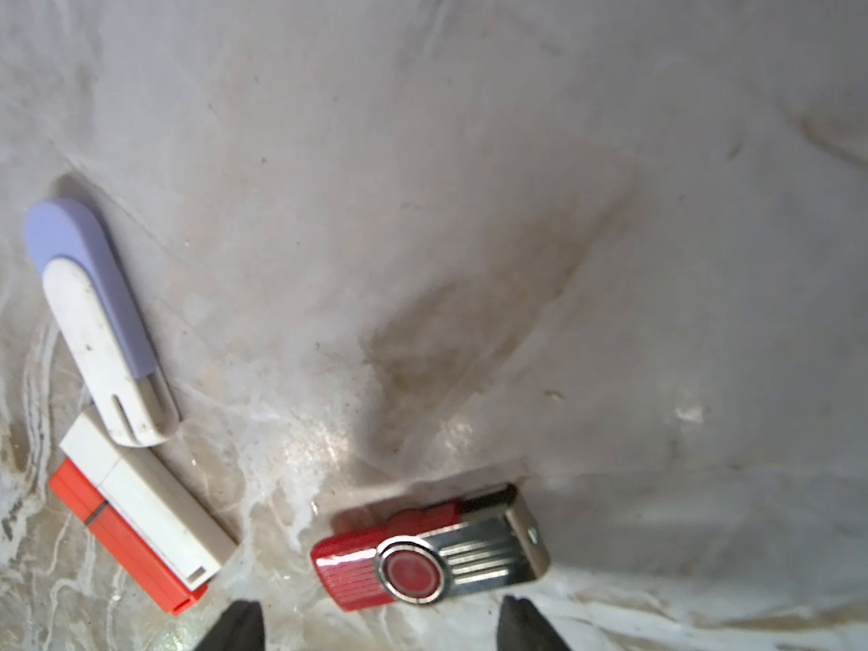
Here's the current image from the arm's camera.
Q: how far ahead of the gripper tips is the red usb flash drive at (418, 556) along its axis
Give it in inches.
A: ~0.4 in
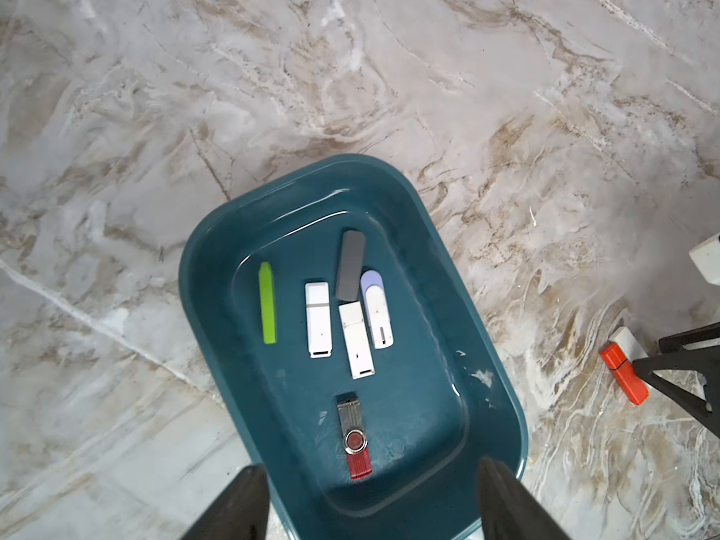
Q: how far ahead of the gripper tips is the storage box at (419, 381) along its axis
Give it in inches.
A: ~6.0 in
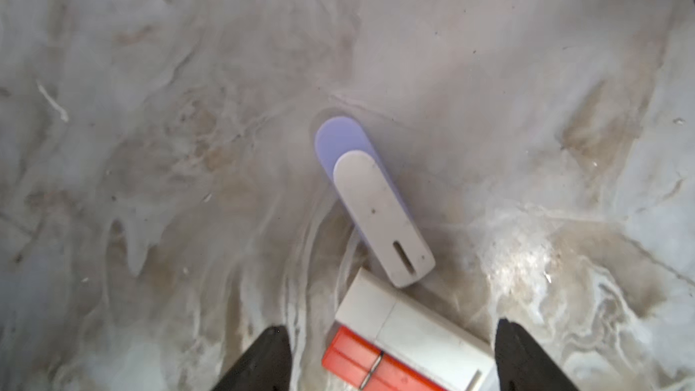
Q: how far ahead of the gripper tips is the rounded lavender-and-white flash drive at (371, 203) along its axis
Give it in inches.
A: ~1.3 in
